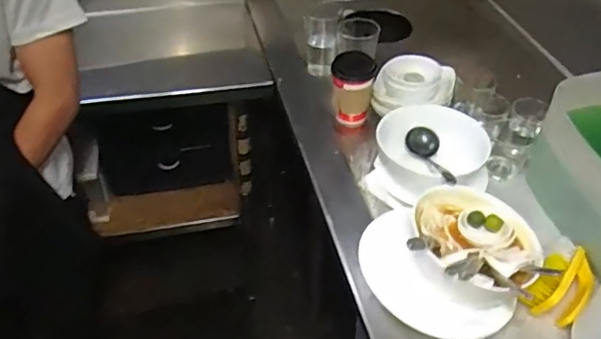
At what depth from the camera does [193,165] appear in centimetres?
158.9

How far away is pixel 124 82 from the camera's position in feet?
4.547

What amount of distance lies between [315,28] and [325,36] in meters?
0.031

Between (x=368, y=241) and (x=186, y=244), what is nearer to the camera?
(x=368, y=241)

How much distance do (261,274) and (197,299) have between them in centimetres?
23.0

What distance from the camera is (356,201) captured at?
35.92 inches

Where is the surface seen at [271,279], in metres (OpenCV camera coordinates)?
(-0.099, 0.381, 1.820)

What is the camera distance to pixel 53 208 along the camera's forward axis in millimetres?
1431

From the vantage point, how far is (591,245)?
80.8cm

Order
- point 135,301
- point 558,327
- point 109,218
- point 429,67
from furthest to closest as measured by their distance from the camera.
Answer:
point 135,301 > point 109,218 > point 429,67 > point 558,327

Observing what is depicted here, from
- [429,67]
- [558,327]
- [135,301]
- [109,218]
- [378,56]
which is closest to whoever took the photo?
[558,327]

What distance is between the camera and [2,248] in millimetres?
1386

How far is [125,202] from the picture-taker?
1.534m

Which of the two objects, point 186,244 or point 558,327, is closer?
point 558,327

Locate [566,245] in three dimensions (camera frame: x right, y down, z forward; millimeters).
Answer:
(418, 119, 828)

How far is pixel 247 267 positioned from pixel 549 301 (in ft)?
4.042

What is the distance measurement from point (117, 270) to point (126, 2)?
0.810m

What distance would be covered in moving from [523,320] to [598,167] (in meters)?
0.252

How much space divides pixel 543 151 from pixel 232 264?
1.203 meters

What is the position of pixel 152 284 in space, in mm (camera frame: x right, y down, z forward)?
(-489, 378, 1740)

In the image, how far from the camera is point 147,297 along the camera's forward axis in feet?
5.697

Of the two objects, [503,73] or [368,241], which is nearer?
[368,241]

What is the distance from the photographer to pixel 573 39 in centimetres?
158.7
